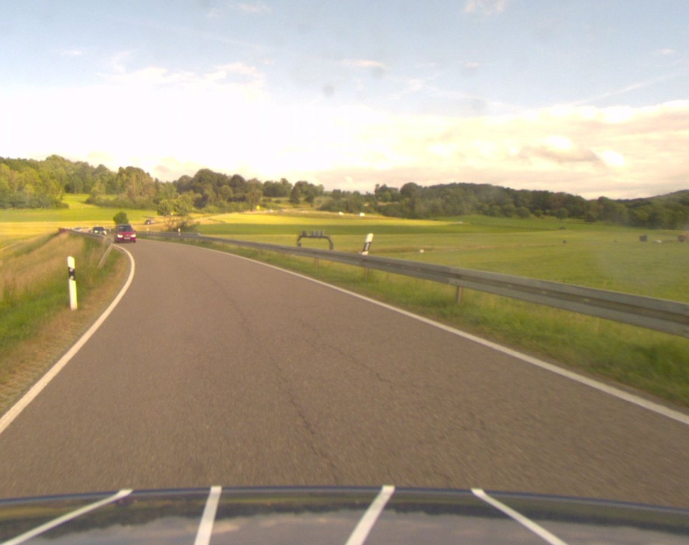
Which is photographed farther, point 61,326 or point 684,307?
point 684,307

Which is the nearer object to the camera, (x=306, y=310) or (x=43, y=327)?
(x=43, y=327)

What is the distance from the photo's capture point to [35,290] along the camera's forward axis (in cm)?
1426

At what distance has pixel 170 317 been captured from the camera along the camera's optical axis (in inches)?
357

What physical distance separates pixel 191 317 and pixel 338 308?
9.39 ft

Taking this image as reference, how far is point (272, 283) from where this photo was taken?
1417 cm

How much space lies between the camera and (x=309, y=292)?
1230 centimetres

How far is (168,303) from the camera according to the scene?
10.7 meters

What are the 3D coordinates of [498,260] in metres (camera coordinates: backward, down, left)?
(-83.86, -2.06, -21.05)

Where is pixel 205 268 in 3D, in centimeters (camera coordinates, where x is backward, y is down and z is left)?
(-1905, -13, 553)

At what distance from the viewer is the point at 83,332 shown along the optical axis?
7.73 metres

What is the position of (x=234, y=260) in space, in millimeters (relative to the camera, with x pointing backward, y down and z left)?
(-23147, -514, 5297)

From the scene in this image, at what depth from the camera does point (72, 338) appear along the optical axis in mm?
7341

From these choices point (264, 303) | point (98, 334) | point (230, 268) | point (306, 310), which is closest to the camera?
point (98, 334)

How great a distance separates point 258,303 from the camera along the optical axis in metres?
10.8

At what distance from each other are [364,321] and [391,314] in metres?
0.97

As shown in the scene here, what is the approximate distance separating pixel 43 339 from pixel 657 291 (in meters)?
55.2

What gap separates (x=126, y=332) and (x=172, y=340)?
42.3 inches

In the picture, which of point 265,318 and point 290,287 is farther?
point 290,287

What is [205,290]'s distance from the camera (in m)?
12.8

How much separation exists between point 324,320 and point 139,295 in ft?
18.6

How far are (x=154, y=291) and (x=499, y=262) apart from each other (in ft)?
243

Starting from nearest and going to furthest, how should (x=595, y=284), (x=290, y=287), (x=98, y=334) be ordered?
(x=98, y=334) → (x=290, y=287) → (x=595, y=284)
